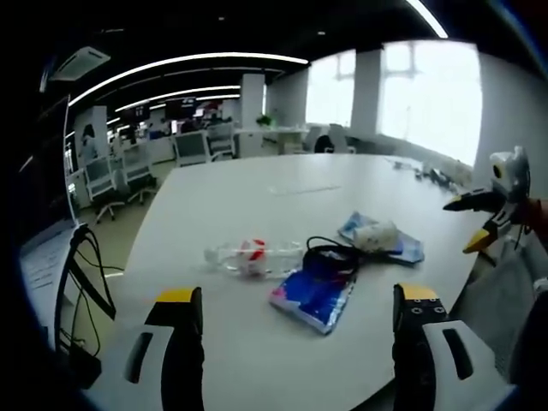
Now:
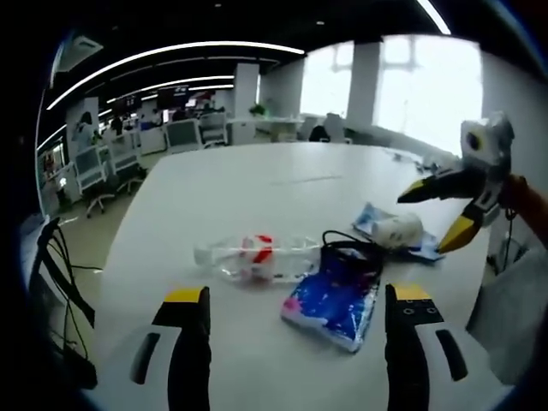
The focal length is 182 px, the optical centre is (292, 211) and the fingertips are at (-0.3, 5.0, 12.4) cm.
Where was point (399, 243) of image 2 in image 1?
[376, 247]
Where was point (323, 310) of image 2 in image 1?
[303, 298]
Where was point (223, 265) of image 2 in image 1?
[227, 263]
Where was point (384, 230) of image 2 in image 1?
[362, 236]
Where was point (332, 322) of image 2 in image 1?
[311, 309]
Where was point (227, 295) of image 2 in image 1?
[228, 287]
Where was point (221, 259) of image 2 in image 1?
[225, 259]
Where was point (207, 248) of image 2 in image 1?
[215, 249]
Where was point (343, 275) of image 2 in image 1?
[322, 272]
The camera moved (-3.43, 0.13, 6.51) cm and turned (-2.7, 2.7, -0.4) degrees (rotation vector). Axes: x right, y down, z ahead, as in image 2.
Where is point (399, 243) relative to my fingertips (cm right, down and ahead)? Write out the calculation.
Match in image 1: (376, 247)
Lens distortion: too large to triangulate
Depth by eye ≈ 27.0 cm
Right of the camera ≈ 18.3 cm
Down from the camera ≈ 5.6 cm
Offset = (right, down, depth) - fingertips = (18.3, 5.6, 27.0) - (-0.3, 5.0, 12.4) = (18.6, 0.6, 14.6) cm
Would closing now pinch that exact spot? no
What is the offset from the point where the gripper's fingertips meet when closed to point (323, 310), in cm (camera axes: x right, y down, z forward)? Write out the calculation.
Match in image 1: (303, 298)
Lens distortion: too large to triangulate
Depth by eye ≈ 19.3 cm
Right of the camera ≈ 3.7 cm
Down from the camera ≈ 11.9 cm
Offset = (right, down, depth) - fingertips = (3.7, 11.9, 19.3) - (-0.3, 5.0, 12.4) = (4.0, 6.9, 6.9) cm
Would closing now pinch that exact spot? no
